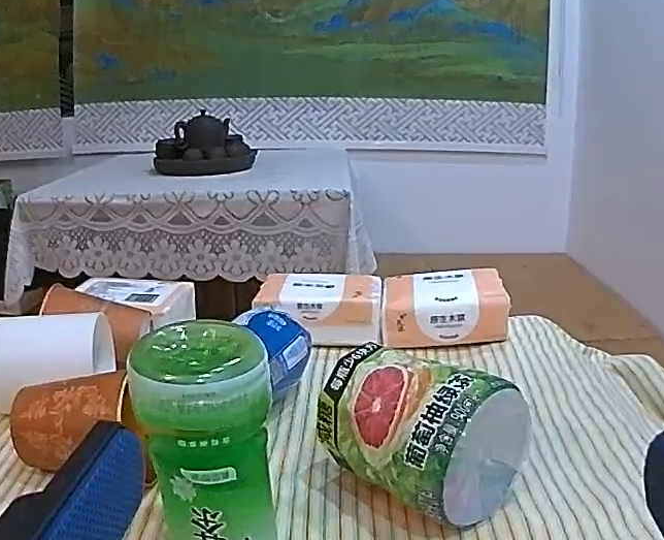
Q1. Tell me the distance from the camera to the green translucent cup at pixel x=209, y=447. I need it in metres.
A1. 0.274 m.

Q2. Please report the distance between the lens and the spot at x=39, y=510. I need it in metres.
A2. 0.084 m.

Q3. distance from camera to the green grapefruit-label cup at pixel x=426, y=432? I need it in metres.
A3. 0.307 m.

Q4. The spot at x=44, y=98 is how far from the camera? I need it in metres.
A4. 1.832 m.

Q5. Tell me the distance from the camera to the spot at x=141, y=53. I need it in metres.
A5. 1.817 m.

